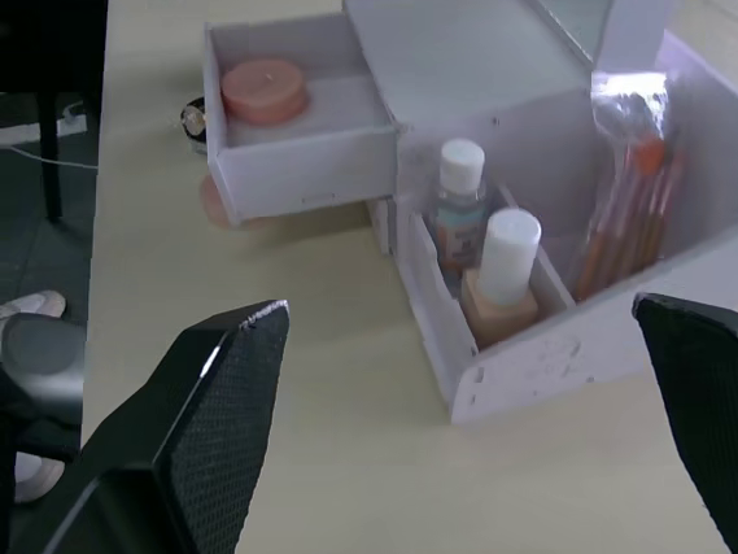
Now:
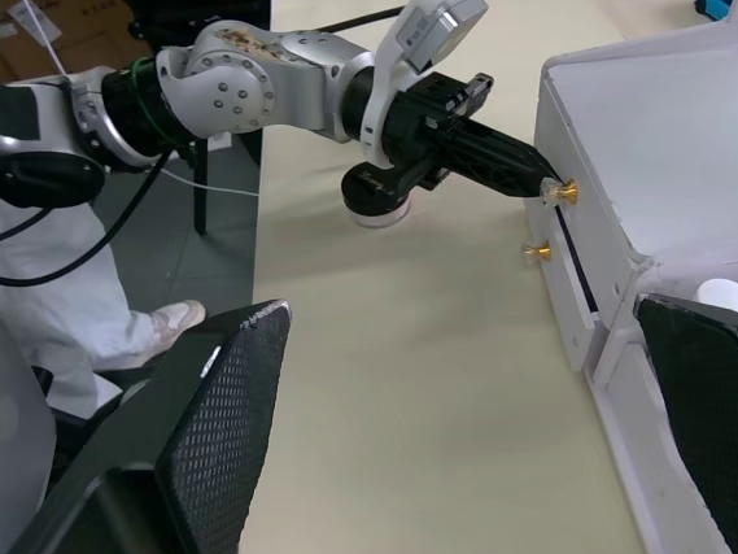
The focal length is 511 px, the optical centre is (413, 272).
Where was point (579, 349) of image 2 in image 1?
[381, 227]
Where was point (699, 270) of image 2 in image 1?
[444, 132]
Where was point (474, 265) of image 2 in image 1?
hidden
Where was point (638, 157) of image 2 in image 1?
[408, 59]
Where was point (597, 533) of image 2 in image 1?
[397, 366]
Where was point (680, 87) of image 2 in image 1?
[449, 12]
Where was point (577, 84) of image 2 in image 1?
[368, 10]
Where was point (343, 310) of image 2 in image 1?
[180, 222]
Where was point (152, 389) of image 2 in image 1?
on the gripper
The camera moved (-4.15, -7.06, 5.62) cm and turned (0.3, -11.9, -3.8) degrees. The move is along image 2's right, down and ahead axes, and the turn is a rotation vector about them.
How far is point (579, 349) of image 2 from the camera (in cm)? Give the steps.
In image 1: (381, 227)
Lens distortion: small
Without the rotation = (381, 227) rotated by (-0.3, 11.9, 3.8) degrees = (491, 231)
Parallax in y = 231 − 349 = -118 px
Pixels from centre = 231 − 272 = -41 px
Depth = (focal length × move down − pixels from centre × move ahead) ÷ parallax = (511 × (-7.06) − (-41) × 5.62) ÷ (-118) = (-3607.66 − (-230.42)) ÷ (-118) = -3377.24 ÷ (-118) = 28.6 cm
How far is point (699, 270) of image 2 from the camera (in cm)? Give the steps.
In image 1: (444, 132)
Lens distortion: small
Without the rotation = (444, 132) rotated by (-0.3, 11.9, 3.8) degrees = (563, 136)
Parallax in x = 563 − 699 = -136 px
Pixels from centre = 563 − 413 = 150 px
Depth = (focal length × move right − pixels from centre × move ahead) ÷ parallax = (511 × (-4.15) − 150 × 5.62) ÷ (-136) = (-2120.65 − 843) ÷ (-136) = -2963.65 ÷ (-136) = 21.8 cm
